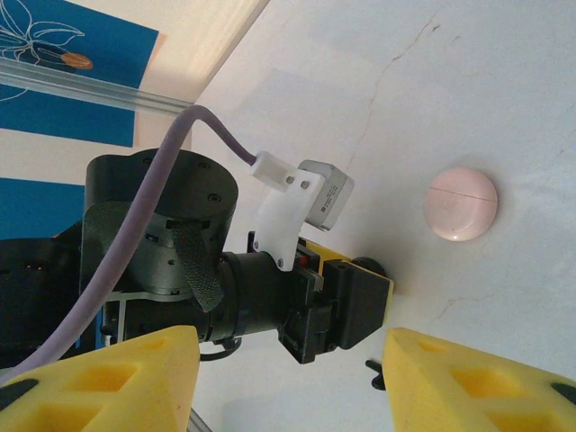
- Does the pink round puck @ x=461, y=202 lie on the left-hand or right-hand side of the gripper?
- right
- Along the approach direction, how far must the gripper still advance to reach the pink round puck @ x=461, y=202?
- approximately 139 mm
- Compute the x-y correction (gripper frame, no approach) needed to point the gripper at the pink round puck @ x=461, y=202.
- right by 110 mm; down by 21 mm
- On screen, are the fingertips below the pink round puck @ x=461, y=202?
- yes
